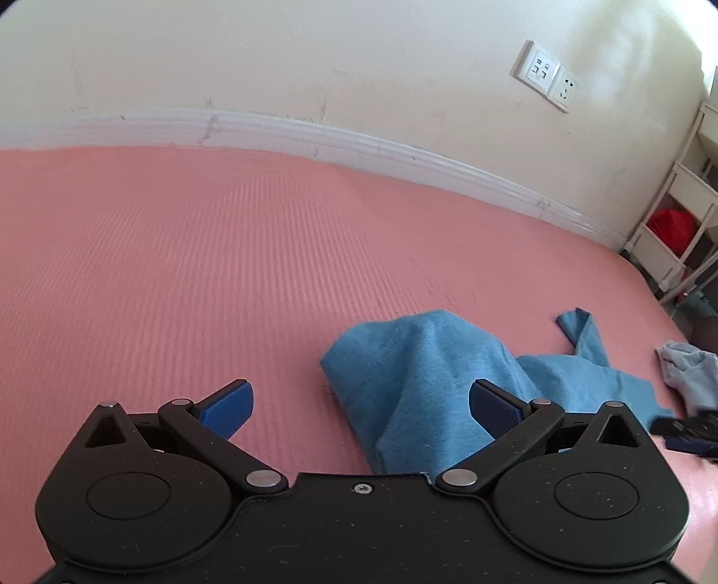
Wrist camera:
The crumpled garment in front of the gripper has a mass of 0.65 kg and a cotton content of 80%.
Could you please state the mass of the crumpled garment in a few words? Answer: 0.65 kg
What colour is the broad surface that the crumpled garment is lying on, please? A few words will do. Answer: Pink
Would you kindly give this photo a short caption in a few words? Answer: Crumpled blue garment before a gripper
Which lies at a shorter distance from the camera: the spot at (221, 294) or the spot at (621, 352)? Answer: the spot at (221, 294)
Compute the depth of the spot at (549, 51) in camera coordinates. In mm, please. Answer: around 427 millimetres
Is the pink mat at (225, 270) nearer the camera than the spot at (168, 66), or is it the reverse? Answer: the pink mat at (225, 270)
Which is farther from the spot the photo was taken from, the spot at (139, 439) or the spot at (263, 210)? Answer: the spot at (263, 210)
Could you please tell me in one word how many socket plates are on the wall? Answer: Two
